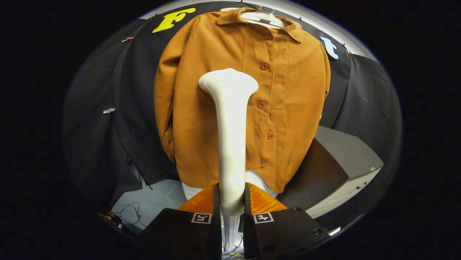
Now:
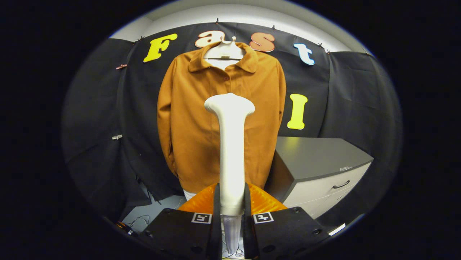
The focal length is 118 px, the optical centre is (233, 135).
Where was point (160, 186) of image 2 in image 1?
[153, 168]
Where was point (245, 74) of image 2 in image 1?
[290, 41]
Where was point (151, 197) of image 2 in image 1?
[142, 181]
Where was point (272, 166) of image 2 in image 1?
[305, 158]
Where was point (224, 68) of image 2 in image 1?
[267, 27]
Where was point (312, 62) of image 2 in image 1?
[337, 56]
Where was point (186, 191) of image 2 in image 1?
[184, 184]
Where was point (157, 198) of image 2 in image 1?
[149, 182]
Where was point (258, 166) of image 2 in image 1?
[291, 156]
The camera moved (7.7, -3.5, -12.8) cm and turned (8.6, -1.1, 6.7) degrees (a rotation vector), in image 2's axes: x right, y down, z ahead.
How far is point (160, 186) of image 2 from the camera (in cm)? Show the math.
Same point in image 1: (153, 168)
Lens distortion: too large to triangulate
Estimated depth ≈ 94.1 cm
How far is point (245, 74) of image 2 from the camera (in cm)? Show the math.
Same point in image 1: (290, 41)
Lens distortion: too large to triangulate
Estimated depth ≈ 32.8 cm
